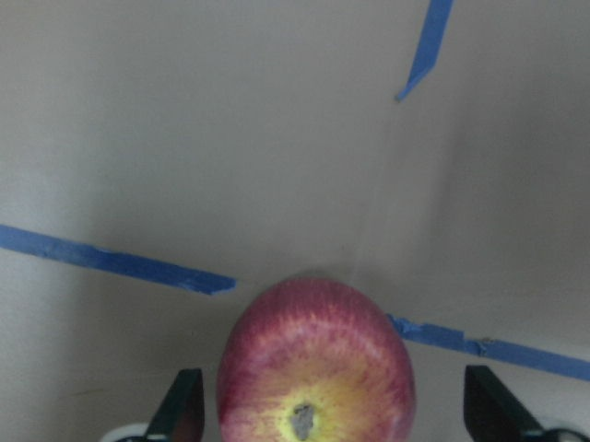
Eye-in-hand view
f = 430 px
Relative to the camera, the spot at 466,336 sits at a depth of two hundred two millimetres.
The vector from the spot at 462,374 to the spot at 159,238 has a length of one hundred fifty-five millimetres.
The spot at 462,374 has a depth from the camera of two hundred four millimetres.
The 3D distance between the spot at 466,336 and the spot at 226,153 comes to one hundred forty millimetres.
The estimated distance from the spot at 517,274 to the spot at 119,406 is one hundred ninety-four millimetres.
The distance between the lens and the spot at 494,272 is two hundred millimetres.
